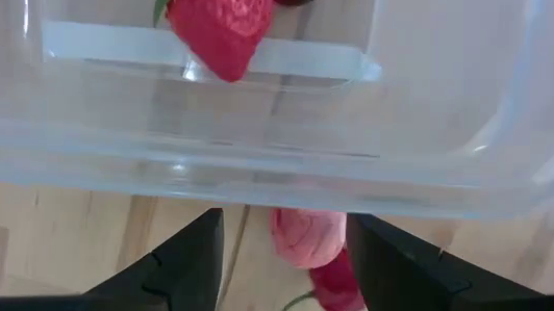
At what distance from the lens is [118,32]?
120 millimetres

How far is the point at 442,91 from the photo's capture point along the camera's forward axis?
13.3 cm

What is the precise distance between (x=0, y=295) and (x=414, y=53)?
0.188m

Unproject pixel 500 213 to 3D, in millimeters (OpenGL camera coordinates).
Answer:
(92, -24, -142)

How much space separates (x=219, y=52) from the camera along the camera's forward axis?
4.02 inches

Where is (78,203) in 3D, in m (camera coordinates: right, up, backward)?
(-0.077, -0.019, -0.127)

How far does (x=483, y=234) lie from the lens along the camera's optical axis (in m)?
0.143

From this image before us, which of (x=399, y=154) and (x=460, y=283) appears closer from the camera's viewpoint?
(x=460, y=283)

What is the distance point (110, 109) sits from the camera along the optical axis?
0.124m

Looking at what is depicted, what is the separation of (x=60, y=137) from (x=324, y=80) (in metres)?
0.101

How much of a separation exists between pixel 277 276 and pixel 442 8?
12.1 cm

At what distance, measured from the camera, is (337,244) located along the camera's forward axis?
12.7cm

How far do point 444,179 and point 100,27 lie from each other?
143mm

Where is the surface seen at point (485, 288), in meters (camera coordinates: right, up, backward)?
(0.037, -0.024, -0.061)

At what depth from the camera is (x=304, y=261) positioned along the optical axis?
0.127m

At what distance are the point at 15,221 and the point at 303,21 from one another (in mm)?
134

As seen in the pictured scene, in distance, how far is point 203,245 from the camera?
76 mm

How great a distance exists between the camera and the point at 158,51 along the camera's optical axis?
0.122 metres

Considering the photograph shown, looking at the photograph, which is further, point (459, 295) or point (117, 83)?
point (117, 83)

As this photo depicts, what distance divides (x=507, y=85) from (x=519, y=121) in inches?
0.59

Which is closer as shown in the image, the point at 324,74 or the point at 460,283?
the point at 460,283
